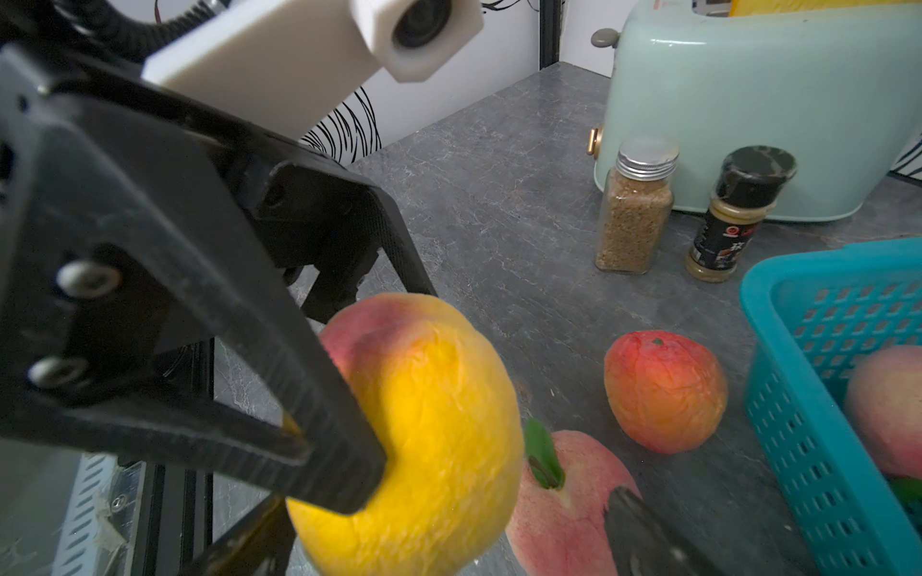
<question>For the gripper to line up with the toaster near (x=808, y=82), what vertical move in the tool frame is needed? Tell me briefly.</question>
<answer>The toaster near (x=808, y=82) is 10.7 cm up.</answer>
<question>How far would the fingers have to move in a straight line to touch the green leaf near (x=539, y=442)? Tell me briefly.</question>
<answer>About 12.4 cm.</answer>
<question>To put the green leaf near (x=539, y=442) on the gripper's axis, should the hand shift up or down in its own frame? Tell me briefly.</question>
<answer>It's down in the gripper's frame.</answer>
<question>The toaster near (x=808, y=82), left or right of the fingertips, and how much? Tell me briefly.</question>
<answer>25.7 cm right, more or less.</answer>
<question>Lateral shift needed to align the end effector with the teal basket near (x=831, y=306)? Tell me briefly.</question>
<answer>Looks like 22.4 cm right.</answer>
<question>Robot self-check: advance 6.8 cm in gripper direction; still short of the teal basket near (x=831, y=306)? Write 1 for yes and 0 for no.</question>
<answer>1</answer>
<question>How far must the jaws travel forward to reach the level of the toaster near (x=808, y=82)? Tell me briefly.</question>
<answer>The toaster near (x=808, y=82): 20.9 cm.</answer>
